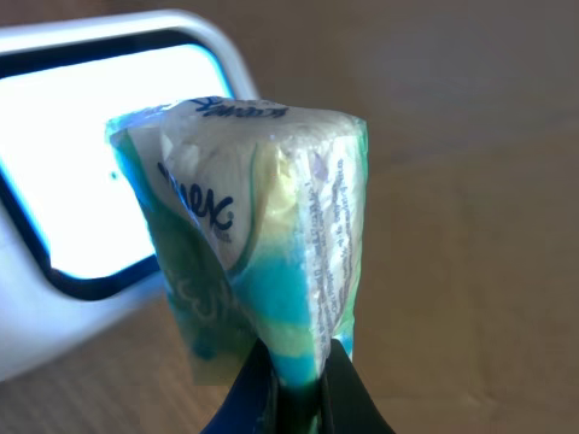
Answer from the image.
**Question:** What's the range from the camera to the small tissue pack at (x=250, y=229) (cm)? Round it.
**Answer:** 7 cm

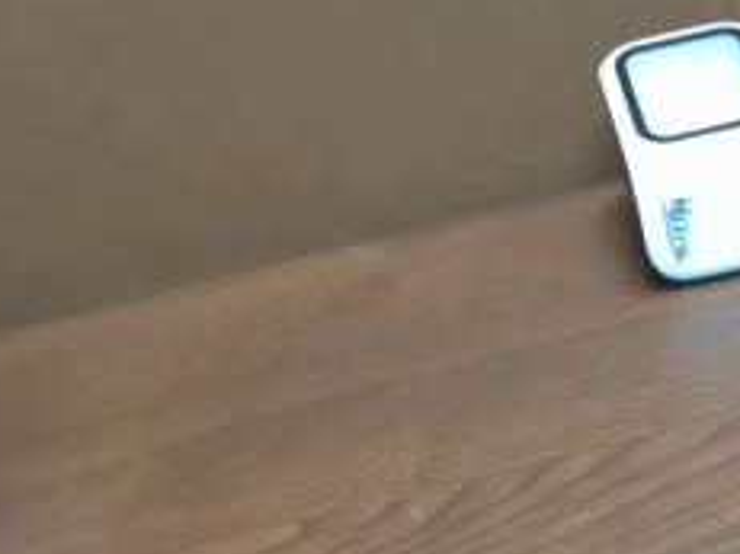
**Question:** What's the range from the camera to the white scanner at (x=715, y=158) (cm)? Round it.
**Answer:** 46 cm

